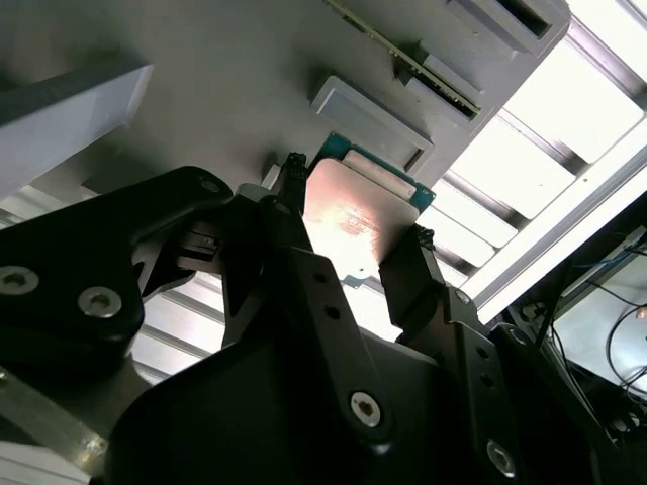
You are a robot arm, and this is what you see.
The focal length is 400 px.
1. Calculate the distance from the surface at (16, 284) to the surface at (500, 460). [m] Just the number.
0.082
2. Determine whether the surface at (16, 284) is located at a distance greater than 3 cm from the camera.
yes
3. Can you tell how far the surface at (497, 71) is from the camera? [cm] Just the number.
17.3
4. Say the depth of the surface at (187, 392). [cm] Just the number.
6.0
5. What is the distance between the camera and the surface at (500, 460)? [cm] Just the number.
6.5
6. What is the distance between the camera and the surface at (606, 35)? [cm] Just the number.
17.2
